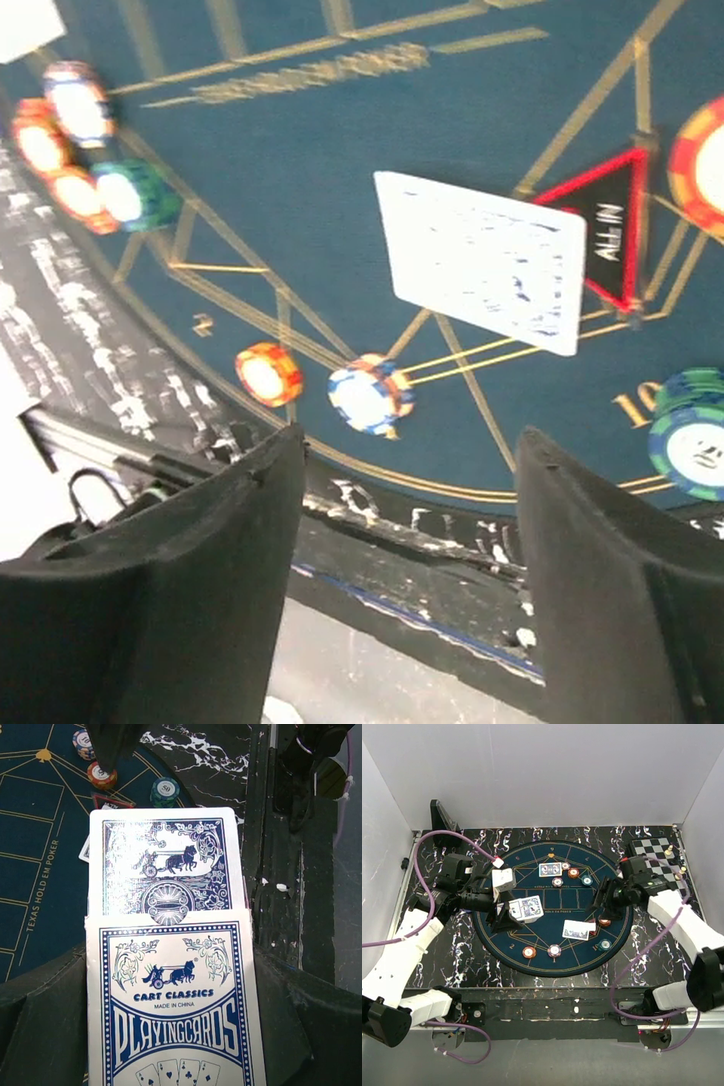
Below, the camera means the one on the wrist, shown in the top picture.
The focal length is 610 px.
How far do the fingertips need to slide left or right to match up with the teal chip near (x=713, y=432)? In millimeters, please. right: 103
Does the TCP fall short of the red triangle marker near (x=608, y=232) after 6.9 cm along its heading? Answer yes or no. yes
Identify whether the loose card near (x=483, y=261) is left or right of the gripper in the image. right
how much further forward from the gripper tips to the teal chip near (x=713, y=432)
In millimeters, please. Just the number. 32
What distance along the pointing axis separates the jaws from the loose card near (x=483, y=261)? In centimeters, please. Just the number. 10.9
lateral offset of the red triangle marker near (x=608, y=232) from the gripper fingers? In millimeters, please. right: 68
